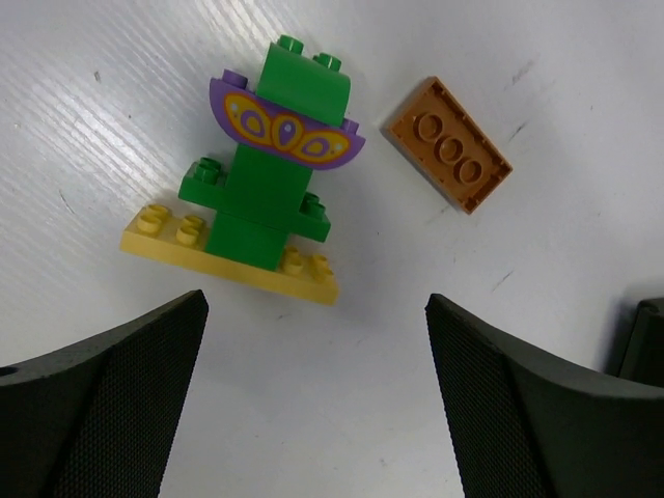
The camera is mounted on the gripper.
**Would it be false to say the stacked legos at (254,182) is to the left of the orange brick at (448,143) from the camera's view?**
No.

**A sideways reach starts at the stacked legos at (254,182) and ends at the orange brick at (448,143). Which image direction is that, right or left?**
Right.

